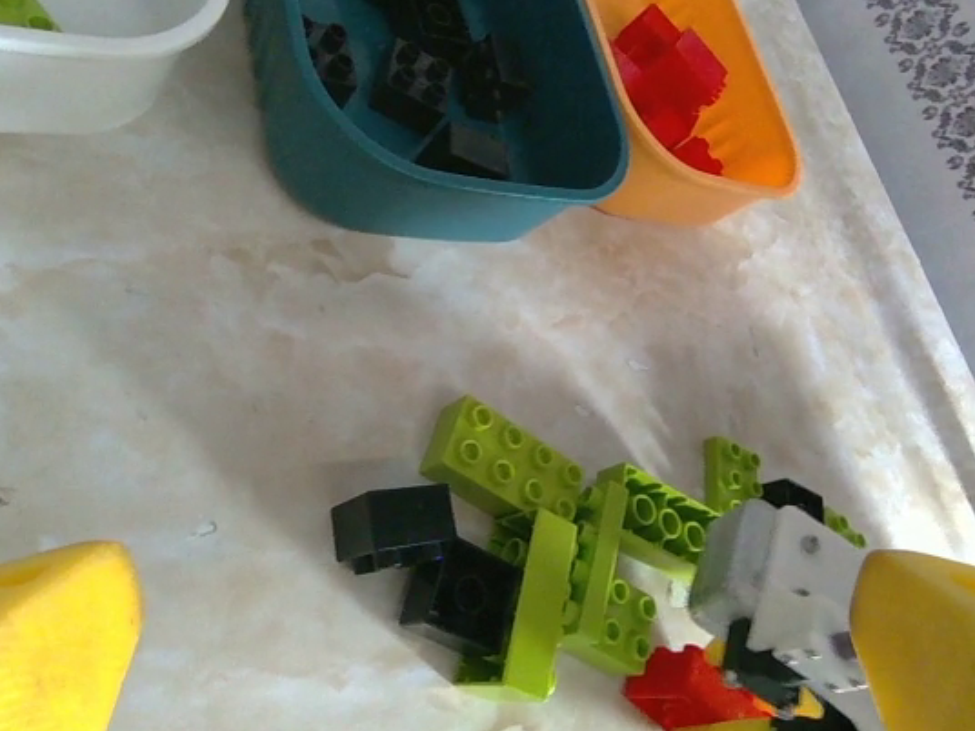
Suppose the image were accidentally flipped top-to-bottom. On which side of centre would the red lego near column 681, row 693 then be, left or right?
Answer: right
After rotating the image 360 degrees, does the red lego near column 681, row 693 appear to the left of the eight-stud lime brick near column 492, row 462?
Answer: no
